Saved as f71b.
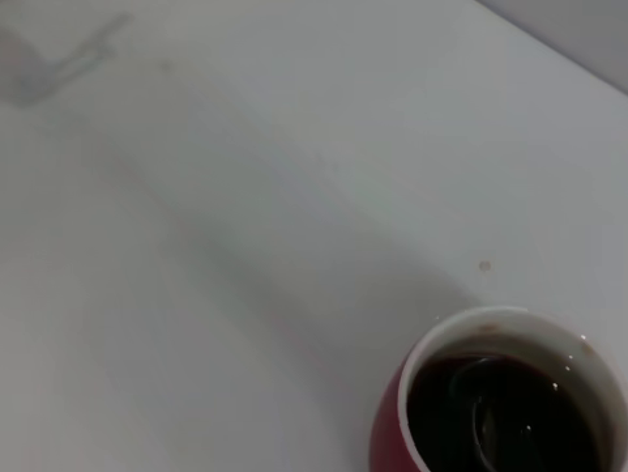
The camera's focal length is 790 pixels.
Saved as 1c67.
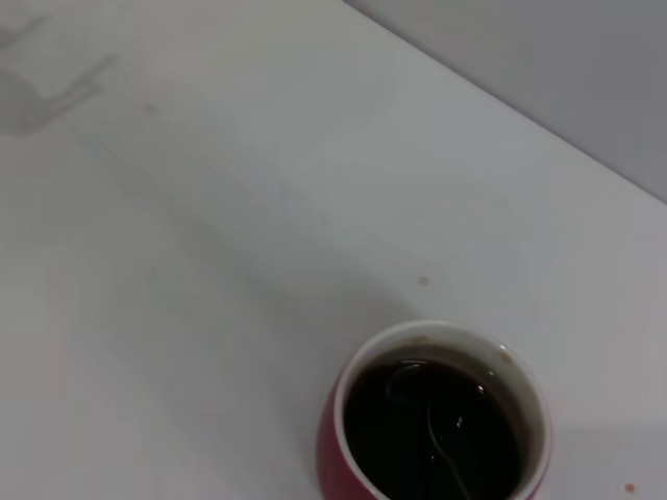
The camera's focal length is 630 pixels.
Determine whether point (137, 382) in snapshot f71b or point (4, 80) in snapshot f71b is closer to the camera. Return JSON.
{"estimate": "point (137, 382) in snapshot f71b"}

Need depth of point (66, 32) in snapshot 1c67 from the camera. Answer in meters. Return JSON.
{"estimate_m": 0.452}

